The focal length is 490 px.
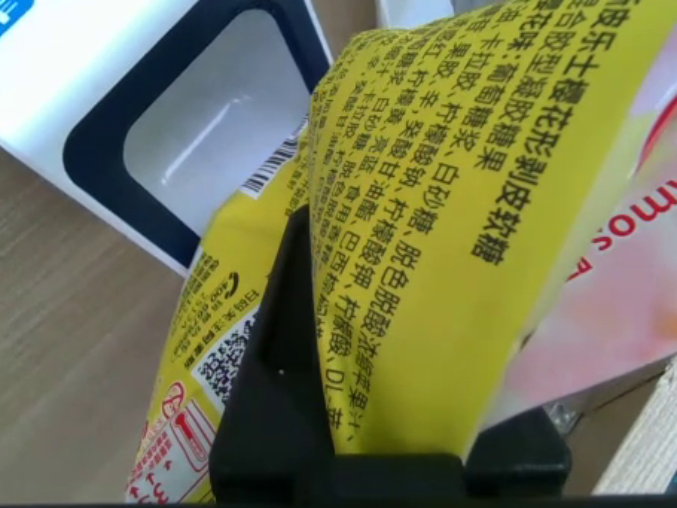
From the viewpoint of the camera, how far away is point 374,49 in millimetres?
92

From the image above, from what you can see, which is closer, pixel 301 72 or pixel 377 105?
pixel 377 105

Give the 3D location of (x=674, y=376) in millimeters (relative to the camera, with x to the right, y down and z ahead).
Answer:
(187, 68, 281)

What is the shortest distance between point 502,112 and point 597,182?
0.016 meters

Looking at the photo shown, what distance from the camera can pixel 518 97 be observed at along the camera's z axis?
2.46 inches

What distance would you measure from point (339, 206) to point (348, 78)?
0.030 metres

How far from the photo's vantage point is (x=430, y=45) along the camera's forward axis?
81mm

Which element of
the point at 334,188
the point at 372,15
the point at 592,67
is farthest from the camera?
the point at 372,15

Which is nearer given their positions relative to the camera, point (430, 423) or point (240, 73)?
point (430, 423)

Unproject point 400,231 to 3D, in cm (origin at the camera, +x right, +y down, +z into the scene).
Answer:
(0.8, -0.3, 6.7)

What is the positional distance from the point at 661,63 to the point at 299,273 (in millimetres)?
62

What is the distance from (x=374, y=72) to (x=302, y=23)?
0.295 ft

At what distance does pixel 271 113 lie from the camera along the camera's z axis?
190mm

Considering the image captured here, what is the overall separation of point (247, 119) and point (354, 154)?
4.65 inches

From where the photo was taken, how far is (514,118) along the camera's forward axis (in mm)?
62

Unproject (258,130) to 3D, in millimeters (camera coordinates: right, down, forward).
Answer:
(-32, -49, 191)

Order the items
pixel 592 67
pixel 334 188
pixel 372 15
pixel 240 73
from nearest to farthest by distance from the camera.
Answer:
pixel 592 67 → pixel 334 188 → pixel 240 73 → pixel 372 15

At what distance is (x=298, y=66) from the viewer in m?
0.181

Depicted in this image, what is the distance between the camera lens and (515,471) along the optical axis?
0.216ft

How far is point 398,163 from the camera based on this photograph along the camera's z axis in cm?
7.2

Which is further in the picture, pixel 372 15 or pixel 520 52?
pixel 372 15

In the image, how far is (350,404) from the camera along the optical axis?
2.73 inches

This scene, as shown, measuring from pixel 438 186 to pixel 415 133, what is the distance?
0.44 inches
